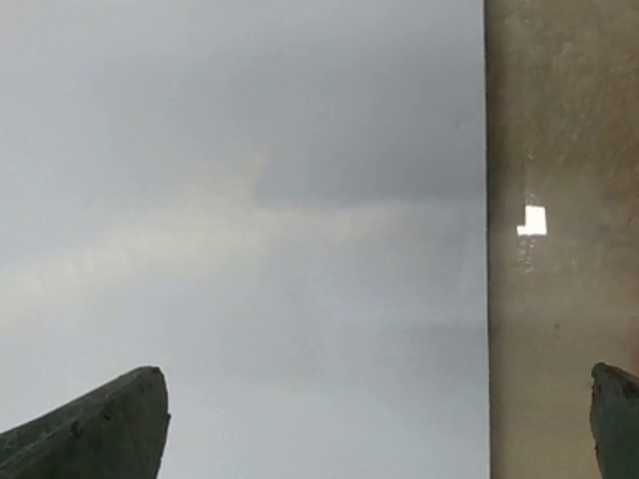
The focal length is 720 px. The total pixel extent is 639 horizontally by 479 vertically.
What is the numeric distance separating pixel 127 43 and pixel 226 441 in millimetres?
131

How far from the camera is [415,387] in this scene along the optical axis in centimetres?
20.5

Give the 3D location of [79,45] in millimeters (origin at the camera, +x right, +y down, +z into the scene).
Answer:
(-63, -51, 198)

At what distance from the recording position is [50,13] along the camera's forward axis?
0.197 meters

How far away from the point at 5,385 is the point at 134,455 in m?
0.166

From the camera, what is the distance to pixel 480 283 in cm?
18.4

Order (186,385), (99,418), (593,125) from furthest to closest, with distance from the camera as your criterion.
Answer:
1. (186,385)
2. (593,125)
3. (99,418)

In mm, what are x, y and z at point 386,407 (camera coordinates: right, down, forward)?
(20, 50, 212)

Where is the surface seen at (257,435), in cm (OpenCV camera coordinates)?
(-2.0, 6.5, 23.6)

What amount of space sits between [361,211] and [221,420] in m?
0.095

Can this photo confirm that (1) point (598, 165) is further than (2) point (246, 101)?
No

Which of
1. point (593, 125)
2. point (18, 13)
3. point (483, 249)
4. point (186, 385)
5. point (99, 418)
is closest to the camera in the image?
point (99, 418)

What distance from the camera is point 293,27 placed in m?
0.174

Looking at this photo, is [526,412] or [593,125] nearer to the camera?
[593,125]

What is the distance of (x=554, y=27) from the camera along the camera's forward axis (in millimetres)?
152

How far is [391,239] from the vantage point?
0.188 m

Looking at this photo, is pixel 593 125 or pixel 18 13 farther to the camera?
pixel 18 13

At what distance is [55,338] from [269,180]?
4.23 inches

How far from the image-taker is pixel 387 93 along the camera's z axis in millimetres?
172

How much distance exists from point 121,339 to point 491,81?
0.147 meters

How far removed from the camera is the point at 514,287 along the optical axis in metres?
0.181

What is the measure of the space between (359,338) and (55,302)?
0.106 meters

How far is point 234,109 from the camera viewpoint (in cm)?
18.9
